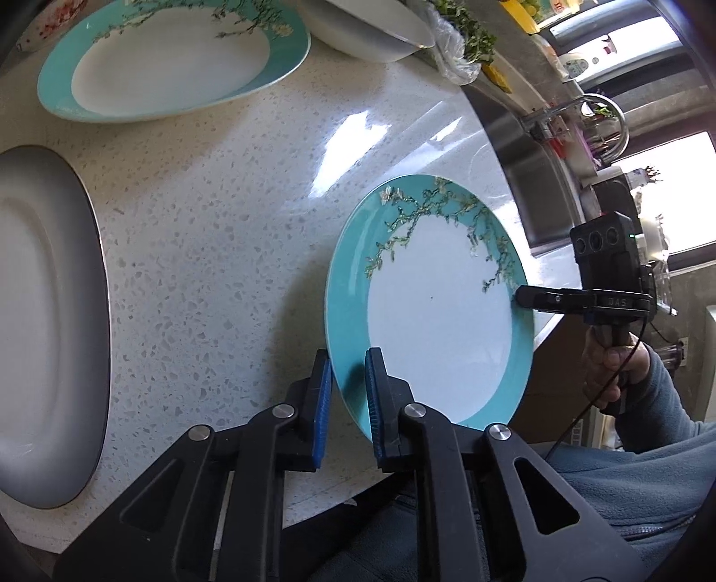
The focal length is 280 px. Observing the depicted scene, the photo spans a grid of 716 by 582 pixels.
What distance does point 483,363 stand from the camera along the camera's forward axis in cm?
19.3

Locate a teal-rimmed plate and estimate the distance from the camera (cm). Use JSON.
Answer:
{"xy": [439, 308], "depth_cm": 18.2}

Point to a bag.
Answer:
(456, 40)

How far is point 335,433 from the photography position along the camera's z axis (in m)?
0.15

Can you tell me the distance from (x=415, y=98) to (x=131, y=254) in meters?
0.32

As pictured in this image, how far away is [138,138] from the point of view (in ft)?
0.37

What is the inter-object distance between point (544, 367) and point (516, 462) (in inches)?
41.15

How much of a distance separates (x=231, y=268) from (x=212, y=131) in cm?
9.6

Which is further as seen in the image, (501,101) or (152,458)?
(501,101)

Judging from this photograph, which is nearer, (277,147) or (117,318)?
(117,318)

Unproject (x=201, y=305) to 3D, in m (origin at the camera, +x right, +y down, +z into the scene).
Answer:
(-0.075, 0.003, 0.126)

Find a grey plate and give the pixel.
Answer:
(45, 323)

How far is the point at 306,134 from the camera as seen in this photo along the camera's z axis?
17.7cm

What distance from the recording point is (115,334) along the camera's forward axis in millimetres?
99

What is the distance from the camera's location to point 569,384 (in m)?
0.74

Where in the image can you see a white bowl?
(371, 32)

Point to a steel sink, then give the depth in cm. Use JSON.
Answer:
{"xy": [528, 148], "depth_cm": 75.4}

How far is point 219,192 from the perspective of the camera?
0.14m

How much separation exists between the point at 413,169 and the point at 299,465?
24.1cm

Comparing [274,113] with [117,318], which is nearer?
[117,318]

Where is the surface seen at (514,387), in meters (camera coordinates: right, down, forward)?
(0.134, 0.072, 0.193)

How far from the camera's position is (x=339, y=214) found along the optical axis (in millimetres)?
179

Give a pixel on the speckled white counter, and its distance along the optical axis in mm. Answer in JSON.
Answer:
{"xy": [215, 215], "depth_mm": 136}
